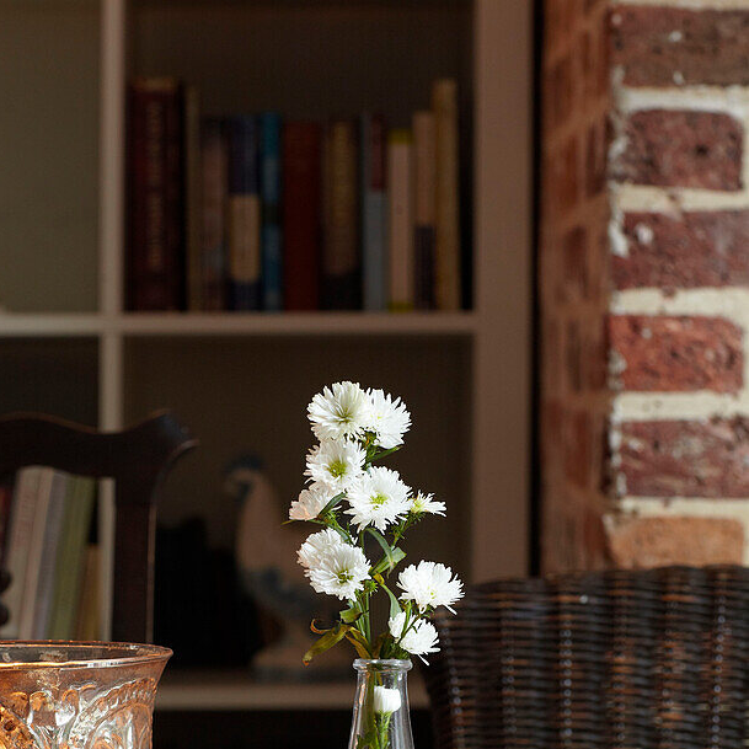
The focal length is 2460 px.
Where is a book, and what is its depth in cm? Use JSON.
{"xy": [444, 197], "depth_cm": 270.4}
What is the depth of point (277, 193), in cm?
276.0
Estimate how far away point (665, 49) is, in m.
2.088
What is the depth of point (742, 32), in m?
2.087
